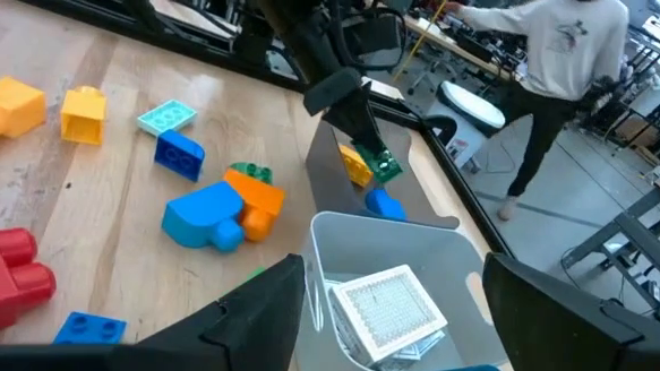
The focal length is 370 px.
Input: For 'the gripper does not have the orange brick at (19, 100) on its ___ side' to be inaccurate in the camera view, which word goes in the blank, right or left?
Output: left
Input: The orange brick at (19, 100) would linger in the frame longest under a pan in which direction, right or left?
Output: left
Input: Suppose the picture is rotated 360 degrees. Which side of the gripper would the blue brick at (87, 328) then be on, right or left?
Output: left
